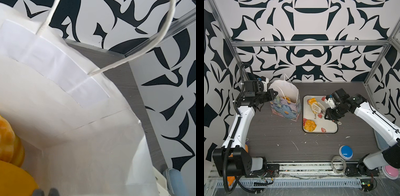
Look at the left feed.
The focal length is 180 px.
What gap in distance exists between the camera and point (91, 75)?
0.187 m

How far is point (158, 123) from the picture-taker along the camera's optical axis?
0.903 m

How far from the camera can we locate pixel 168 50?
0.874 metres

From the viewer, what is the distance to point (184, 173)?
84.8 cm

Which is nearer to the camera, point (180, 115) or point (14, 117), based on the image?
point (14, 117)

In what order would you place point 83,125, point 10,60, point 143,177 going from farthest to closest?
point 83,125 > point 143,177 > point 10,60

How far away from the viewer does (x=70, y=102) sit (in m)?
0.221

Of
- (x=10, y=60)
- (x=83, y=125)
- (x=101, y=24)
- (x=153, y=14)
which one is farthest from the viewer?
(x=153, y=14)

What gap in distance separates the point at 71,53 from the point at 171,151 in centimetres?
80.9

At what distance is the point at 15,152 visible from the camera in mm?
248

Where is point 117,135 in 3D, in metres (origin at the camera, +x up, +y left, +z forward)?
(-0.039, -0.019, 0.213)

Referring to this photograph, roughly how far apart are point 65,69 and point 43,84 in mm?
39

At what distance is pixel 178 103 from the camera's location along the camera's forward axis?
858mm

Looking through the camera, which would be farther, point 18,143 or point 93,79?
point 18,143

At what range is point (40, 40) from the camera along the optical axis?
0.156 metres

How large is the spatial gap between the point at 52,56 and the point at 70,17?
0.444 metres

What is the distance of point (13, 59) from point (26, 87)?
47 mm

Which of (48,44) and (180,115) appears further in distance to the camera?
(180,115)

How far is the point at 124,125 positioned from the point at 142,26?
640 millimetres

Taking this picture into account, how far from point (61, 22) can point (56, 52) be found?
17.55 inches

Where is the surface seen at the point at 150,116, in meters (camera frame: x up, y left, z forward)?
(-0.080, -0.220, 0.922)

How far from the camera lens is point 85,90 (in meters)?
0.199

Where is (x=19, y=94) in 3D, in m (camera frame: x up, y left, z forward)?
(0.005, 0.104, 0.218)
